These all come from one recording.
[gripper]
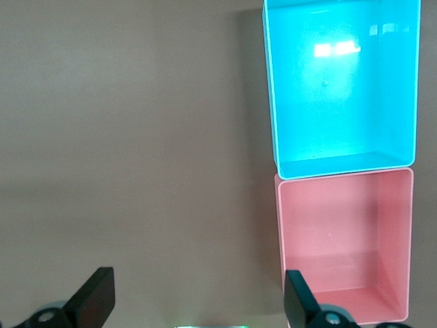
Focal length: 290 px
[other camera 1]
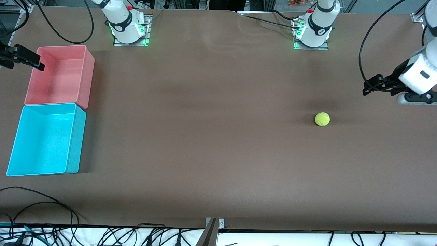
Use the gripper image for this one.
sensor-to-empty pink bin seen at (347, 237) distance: 0.63 metres
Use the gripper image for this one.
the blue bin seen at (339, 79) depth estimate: 0.57 metres
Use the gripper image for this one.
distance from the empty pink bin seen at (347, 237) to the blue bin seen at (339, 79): 0.34 metres
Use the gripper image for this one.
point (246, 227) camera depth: 0.64 metres
